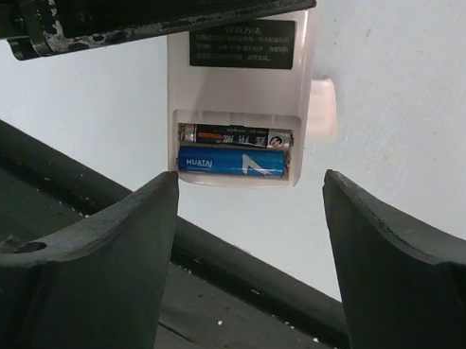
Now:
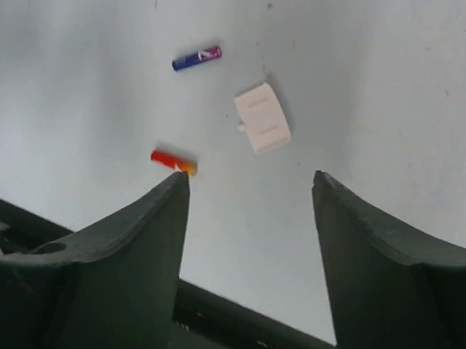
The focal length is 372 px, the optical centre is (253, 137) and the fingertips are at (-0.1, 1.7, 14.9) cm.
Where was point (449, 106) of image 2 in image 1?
out of view
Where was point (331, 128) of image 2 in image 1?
[376, 118]
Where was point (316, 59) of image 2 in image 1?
[383, 53]
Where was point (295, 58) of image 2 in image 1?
[365, 47]
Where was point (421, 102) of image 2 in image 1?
[457, 112]
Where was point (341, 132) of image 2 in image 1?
[383, 123]
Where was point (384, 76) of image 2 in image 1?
[434, 82]
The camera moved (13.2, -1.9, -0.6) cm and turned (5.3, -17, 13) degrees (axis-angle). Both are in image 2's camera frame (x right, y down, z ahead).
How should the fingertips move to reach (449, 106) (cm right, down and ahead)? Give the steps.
In image 1: out of view, so can't triangulate
Depth by eye: about 25.2 cm
Right of the camera: about 13.4 cm
Down from the camera: about -2.2 cm
From the fingertips = (right, down, depth) - fingertips = (13.4, -2.2, 25.2) - (-0.1, 1.7, 14.9) = (13.5, -3.9, 10.3) cm
Would the fingertips close on that exact spot? no
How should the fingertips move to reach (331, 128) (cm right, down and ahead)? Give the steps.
In image 1: (376, 118)
Lens distortion: small
With the camera's turn undone = (376, 118) rotated by (-5.3, 17, -13) degrees = (509, 107)
Parallax in x = 509 - 331 = 178 px
Pixels from centre = 509 - 253 = 256 px
Depth = (focal length * move right - pixels from centre * move ahead) / parallax = (372 * 13.2 - 256 * (-0.6)) / 178 = (4910.4 - (-153.6)) / 178 = 5064 / 178 = 28.4 cm
Right of the camera = (x - centre x) * depth / focal length = (331 - 253) * 28.4 / 372 = 6.0 cm
Down from the camera = (y - centre y) * depth / focal length = (128 - 137) * 28.4 / 372 = -0.7 cm
From the fingertips = (right, down, depth) - fingertips = (6.0, -0.7, 28.4) - (-0.1, 1.7, 14.9) = (6.1, -2.4, 13.5) cm
Would the fingertips close on that exact spot? no
